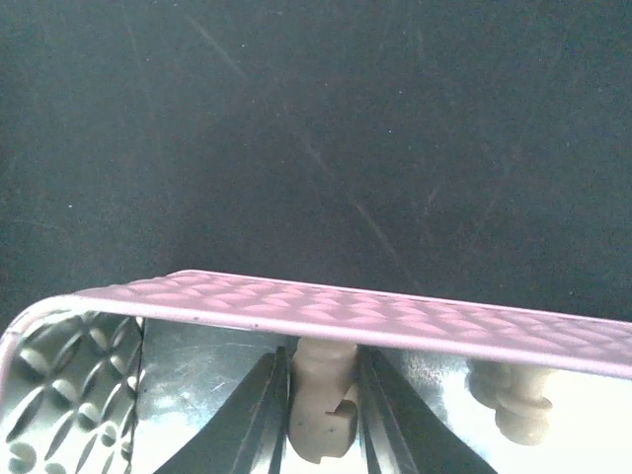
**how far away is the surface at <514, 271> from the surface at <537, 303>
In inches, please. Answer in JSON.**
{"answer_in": 0.4}

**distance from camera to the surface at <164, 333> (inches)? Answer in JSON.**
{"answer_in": 4.3}

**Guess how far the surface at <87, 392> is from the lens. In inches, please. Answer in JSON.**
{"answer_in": 3.4}

